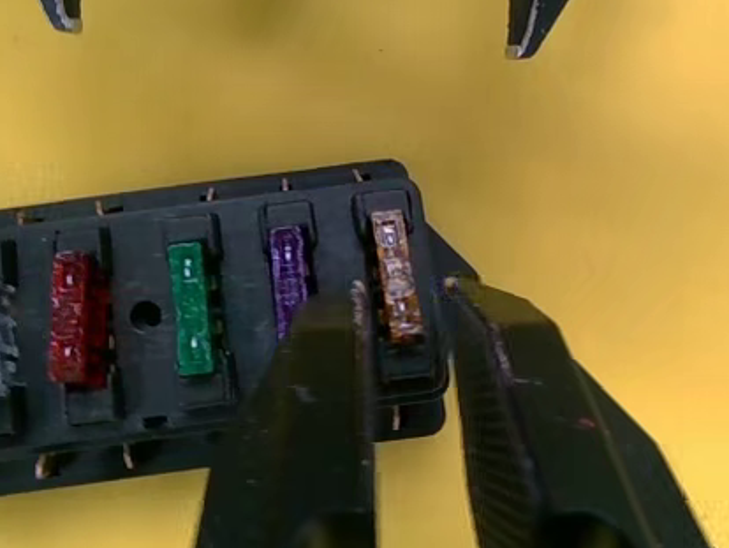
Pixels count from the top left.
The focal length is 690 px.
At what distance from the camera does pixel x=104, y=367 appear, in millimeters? 101 mm
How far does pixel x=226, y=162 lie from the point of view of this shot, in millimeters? 135 mm
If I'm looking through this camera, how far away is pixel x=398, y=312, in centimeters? 10.8 cm
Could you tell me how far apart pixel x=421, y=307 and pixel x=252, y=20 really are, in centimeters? 7.2 cm
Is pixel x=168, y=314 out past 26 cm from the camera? no
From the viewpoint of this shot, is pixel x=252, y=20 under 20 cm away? yes
